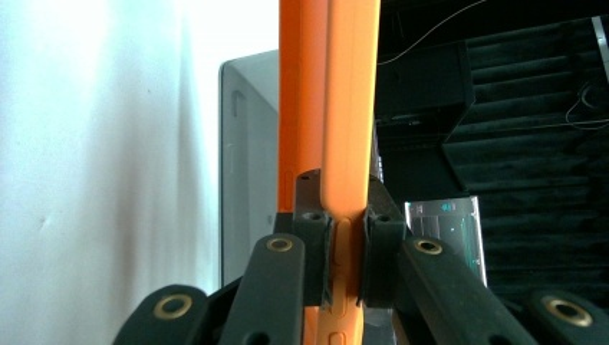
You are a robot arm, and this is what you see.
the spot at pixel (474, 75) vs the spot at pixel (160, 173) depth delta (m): 1.794
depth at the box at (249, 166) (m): 0.243
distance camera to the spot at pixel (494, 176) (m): 1.874
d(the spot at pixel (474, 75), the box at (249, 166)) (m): 2.114
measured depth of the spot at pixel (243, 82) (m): 0.249
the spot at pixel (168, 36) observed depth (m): 0.164
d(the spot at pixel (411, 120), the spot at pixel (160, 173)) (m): 1.776
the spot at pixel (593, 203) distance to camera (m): 1.761
